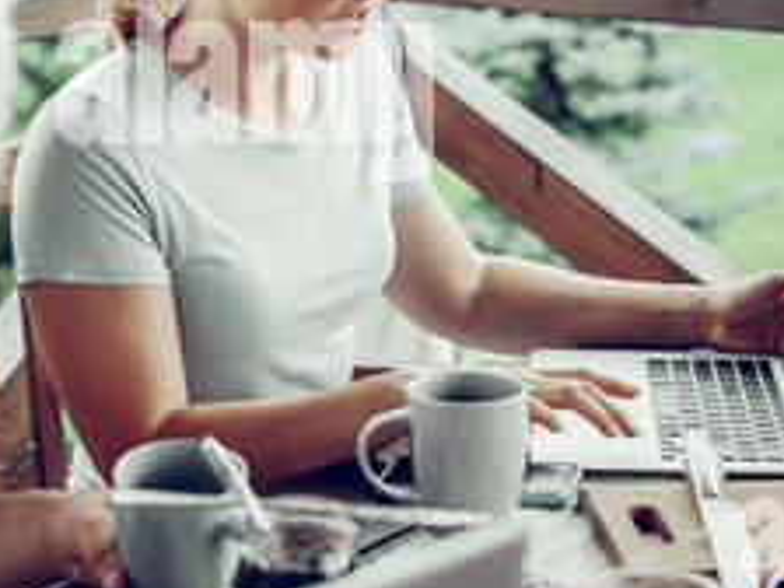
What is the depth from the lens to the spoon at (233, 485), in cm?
97.8
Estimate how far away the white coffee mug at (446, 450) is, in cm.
113.4
